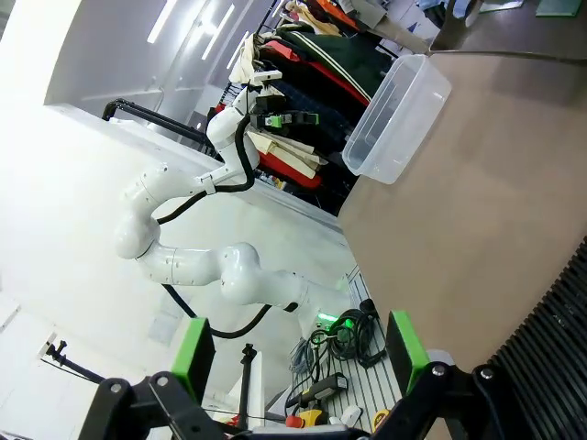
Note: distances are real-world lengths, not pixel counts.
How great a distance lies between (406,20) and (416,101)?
13.461 ft

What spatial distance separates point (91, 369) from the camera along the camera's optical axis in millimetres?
2194

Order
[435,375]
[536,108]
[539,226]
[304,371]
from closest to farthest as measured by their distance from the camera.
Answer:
[435,375] → [539,226] → [536,108] → [304,371]

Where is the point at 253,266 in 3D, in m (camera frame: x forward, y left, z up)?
(0.920, 0.115, -0.106)

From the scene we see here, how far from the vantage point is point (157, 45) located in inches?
110.51

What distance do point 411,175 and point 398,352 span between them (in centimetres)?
65.6

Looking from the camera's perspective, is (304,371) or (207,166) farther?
(207,166)

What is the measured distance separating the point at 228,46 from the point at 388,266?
573.8 cm

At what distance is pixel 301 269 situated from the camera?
6.905 feet

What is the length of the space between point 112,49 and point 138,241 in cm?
215.8

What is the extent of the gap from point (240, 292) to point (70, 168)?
5.585 feet

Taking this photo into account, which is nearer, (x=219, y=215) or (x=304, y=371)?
(x=304, y=371)

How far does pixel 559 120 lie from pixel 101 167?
2.152 metres

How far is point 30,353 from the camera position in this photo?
191.6 centimetres

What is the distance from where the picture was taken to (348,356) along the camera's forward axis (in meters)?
0.834

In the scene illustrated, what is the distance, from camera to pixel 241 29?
499.6cm

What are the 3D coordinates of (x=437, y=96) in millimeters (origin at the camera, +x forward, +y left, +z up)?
(660, -323, 298)

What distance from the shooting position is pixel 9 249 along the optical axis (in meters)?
1.965

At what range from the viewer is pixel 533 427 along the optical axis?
0.705 ft

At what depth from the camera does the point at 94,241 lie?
1977 mm

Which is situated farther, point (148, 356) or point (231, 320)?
point (148, 356)

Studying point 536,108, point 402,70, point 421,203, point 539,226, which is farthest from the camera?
point 402,70

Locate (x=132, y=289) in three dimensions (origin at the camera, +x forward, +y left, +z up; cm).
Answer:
(212.8, 114.7, -42.9)
